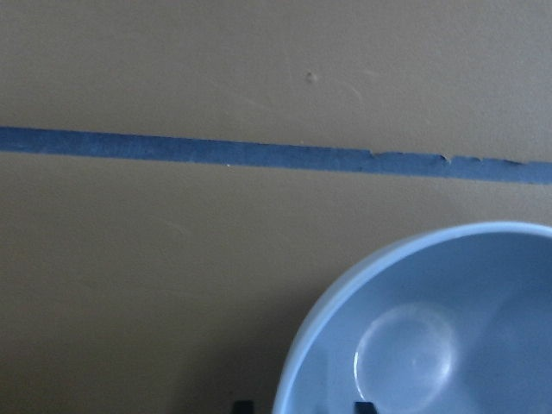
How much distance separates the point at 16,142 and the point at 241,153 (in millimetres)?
89

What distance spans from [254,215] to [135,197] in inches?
1.92

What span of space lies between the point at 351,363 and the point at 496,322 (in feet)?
0.217

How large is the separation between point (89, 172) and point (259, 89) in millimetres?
77

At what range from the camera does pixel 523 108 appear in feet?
0.571

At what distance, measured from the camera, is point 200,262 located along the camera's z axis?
0.552 ft

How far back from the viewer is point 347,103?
168mm

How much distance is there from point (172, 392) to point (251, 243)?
0.072m

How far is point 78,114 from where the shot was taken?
160mm

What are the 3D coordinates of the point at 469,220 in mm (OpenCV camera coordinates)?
(85, 5, 176)

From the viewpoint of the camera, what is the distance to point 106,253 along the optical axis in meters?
0.165

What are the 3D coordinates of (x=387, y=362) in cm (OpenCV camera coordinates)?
(4.8, 6.7, 17.4)

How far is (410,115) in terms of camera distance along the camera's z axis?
170 mm

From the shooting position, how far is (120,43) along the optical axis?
15.9cm

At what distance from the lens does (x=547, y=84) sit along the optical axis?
174 mm

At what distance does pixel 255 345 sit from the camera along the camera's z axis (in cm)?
17.3

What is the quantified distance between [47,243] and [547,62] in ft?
0.738

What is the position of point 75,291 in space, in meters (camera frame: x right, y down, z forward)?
(-0.083, 0.034, 0.165)
